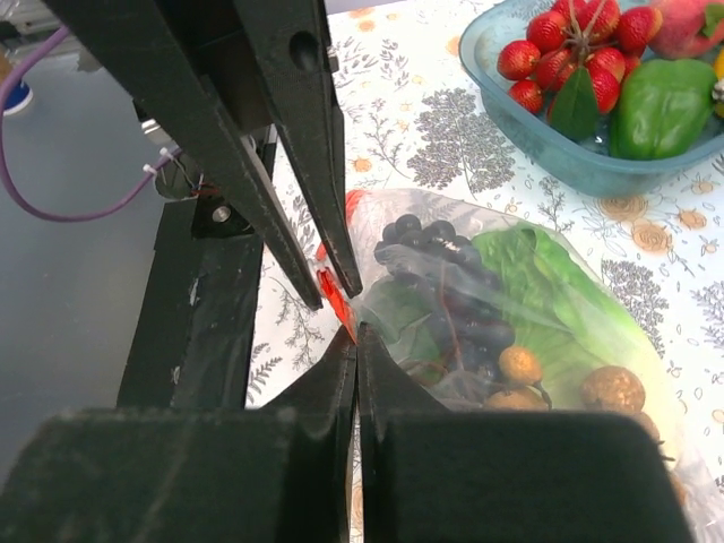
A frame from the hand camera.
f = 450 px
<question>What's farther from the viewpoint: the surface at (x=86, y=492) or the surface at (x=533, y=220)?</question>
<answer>The surface at (x=533, y=220).</answer>
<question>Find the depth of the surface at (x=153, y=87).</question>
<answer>Approx. 11.2 centimeters.</answer>
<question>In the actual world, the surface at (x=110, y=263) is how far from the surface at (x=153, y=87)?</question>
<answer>Approx. 42.4 centimeters.</answer>
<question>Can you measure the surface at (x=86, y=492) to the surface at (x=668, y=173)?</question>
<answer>Approx. 41.4 centimeters.</answer>
